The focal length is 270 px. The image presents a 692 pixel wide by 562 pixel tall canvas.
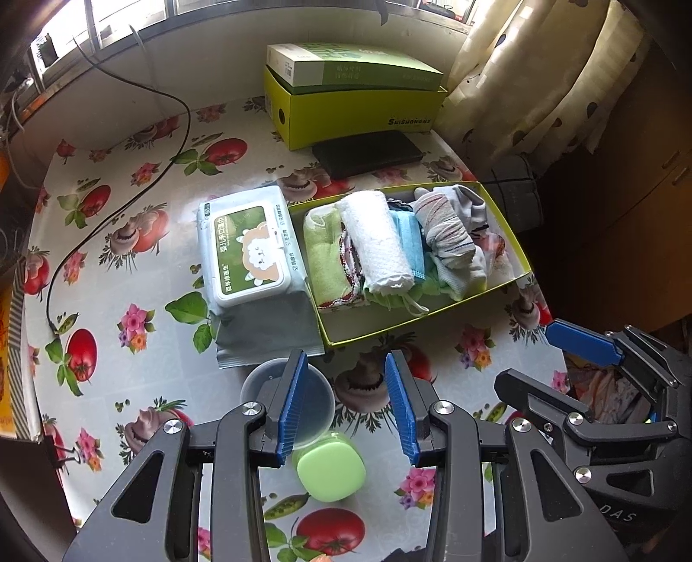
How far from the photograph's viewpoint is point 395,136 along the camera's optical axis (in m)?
0.378

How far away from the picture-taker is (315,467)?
16.1cm

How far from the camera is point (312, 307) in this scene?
21.6 centimetres

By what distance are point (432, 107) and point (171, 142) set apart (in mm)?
455

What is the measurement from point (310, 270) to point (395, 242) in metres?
0.087

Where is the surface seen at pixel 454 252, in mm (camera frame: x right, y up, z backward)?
(106, 36, -239)

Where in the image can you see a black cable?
[128,203]

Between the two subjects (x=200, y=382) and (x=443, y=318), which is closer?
(x=200, y=382)

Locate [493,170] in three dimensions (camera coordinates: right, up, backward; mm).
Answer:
(409, 330, -593)

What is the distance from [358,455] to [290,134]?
0.380 metres

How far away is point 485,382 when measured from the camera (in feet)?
0.858

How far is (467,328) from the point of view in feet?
0.927

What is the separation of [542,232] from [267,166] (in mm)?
926

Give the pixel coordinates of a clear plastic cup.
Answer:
[318,403]

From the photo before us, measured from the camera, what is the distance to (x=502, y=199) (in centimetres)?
59.6

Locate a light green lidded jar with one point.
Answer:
(331, 468)

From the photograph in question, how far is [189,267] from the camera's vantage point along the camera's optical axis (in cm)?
26.1

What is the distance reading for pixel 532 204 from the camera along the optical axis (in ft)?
2.036

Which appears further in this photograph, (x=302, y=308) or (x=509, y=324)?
(x=509, y=324)
